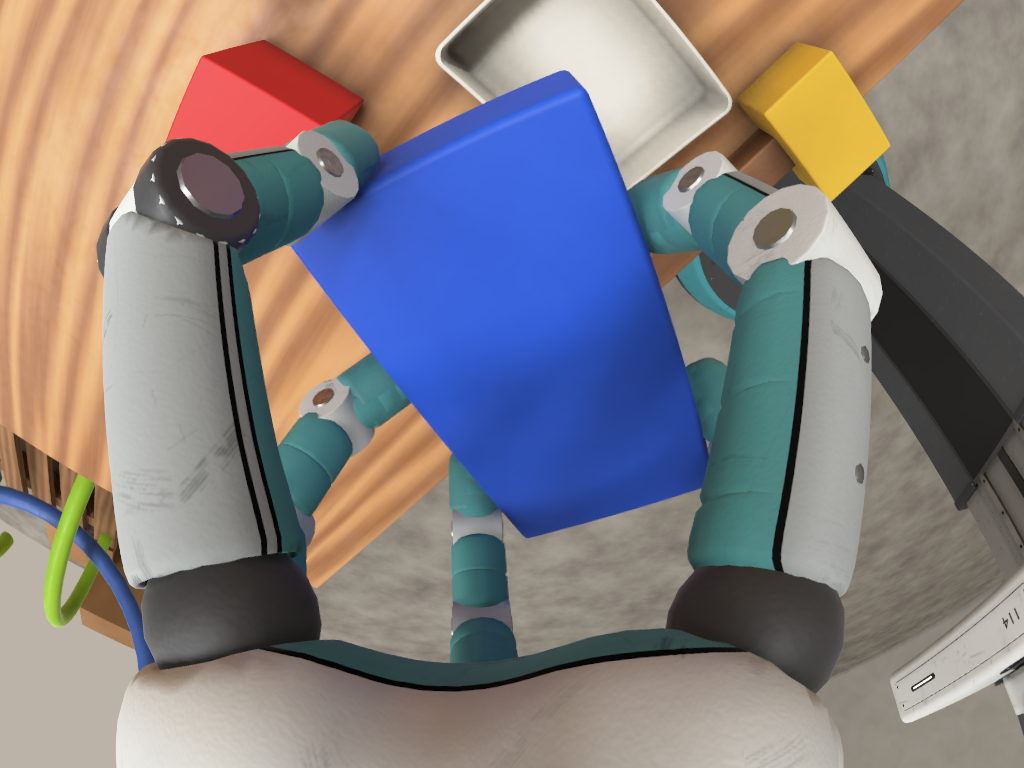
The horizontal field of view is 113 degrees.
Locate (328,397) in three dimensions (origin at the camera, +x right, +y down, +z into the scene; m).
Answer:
(-0.049, 0.004, 0.132)

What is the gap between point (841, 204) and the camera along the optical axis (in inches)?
34.08

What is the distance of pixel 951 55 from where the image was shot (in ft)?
2.817

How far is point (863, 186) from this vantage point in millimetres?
822

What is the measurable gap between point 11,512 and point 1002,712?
8.899m

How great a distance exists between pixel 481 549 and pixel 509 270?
0.090 m

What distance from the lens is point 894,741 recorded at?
3.724 meters

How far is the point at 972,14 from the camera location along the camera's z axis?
76.0 centimetres

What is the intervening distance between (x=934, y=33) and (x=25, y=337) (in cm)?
195.7

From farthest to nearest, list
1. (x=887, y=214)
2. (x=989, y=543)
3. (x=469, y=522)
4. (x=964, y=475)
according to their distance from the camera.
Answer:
(x=887, y=214), (x=964, y=475), (x=989, y=543), (x=469, y=522)

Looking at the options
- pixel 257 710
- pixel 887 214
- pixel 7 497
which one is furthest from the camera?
pixel 7 497

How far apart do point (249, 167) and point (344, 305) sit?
5.2 centimetres

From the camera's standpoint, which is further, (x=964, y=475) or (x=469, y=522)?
(x=964, y=475)

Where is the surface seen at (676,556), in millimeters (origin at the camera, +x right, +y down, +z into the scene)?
(808, 848, 2381)

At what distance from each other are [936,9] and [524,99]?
43.7 cm

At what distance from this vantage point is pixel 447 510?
2.065 metres

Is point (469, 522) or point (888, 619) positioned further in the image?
point (888, 619)

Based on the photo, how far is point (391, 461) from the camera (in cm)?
56.3

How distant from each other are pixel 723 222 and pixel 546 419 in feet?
0.254

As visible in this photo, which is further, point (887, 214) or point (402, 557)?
point (402, 557)

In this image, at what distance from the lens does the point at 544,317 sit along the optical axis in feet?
0.386

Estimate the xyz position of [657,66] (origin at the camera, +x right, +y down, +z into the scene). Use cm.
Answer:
(9.9, -21.6, 30.0)

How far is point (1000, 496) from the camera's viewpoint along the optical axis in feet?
1.639
